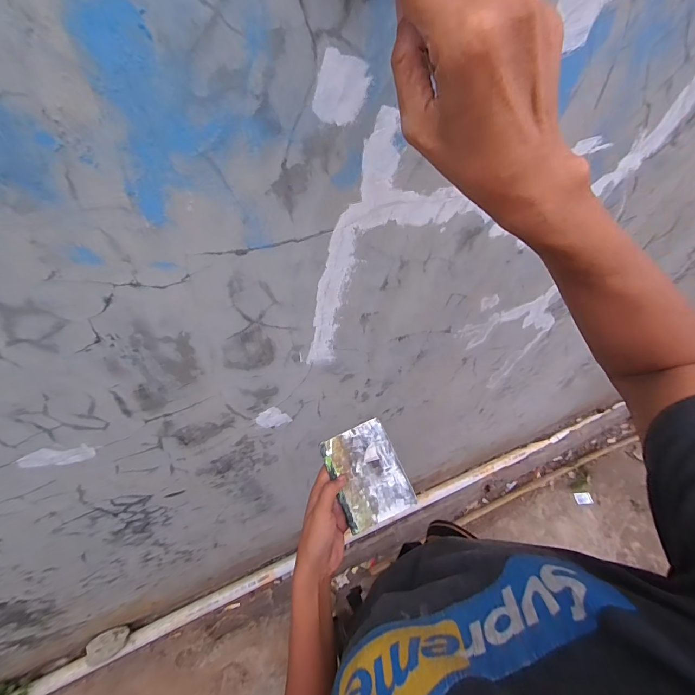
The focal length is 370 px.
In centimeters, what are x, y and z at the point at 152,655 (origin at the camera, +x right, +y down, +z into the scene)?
(-60.3, 95.2, 112.7)

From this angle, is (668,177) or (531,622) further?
(668,177)

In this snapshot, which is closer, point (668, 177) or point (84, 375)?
point (84, 375)

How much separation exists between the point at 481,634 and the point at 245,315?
0.316 meters

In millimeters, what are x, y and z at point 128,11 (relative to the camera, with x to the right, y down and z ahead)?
(-105, -161, 175)

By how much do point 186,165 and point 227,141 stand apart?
0.031 metres

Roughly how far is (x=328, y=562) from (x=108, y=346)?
32.8cm

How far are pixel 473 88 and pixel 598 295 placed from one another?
161mm

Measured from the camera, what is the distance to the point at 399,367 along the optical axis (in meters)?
0.571

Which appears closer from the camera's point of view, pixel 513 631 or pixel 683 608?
pixel 683 608

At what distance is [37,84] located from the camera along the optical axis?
0.593ft

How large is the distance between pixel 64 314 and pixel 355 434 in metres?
0.343

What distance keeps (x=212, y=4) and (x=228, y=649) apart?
1.571m

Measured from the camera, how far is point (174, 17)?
18.3cm

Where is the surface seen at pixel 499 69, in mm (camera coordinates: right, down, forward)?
(64, -117, 154)

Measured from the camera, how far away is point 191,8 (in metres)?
0.183

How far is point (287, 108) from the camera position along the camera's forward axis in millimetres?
234

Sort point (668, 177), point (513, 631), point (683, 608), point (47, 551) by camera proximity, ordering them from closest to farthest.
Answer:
point (683, 608)
point (513, 631)
point (668, 177)
point (47, 551)

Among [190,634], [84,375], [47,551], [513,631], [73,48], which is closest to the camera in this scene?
[73,48]

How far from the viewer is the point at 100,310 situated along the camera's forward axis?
287 millimetres

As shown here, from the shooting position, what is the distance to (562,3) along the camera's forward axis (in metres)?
0.255

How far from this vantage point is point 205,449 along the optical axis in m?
0.515

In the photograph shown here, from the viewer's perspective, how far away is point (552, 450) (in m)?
1.564
